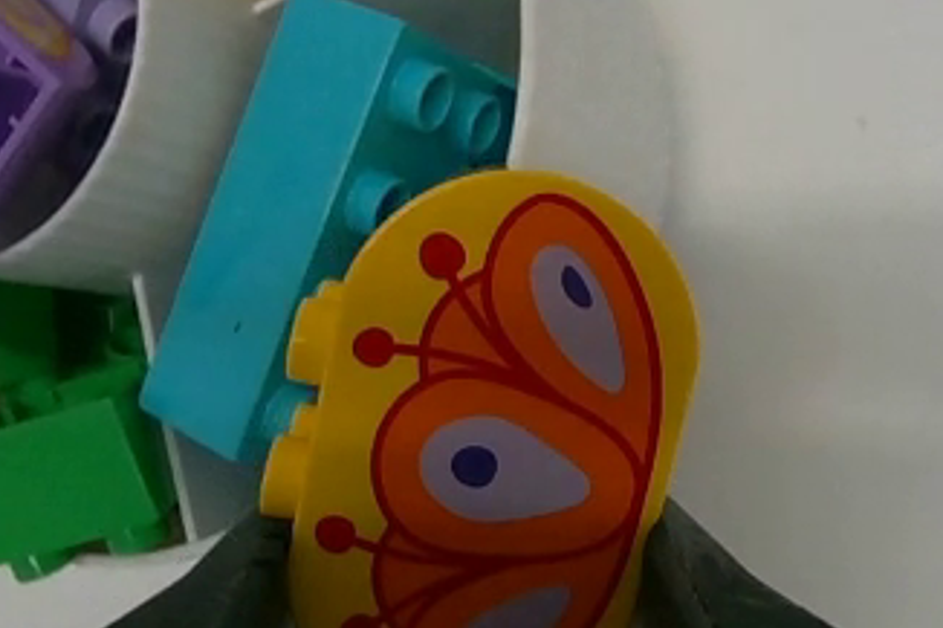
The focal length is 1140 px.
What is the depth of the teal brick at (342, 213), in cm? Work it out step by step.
Real size ≈ 6.5 cm
Opposite edges: (248, 464), (413, 29)
Size in the image = √((413 - 248)² + (464 - 29)²) = 465 px
Depth = focal length · real size / size in the image = 1140 · 6.5 / 465 = 15.9 cm
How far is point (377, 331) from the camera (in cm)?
12.0
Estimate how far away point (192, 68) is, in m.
0.157
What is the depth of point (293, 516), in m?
0.127
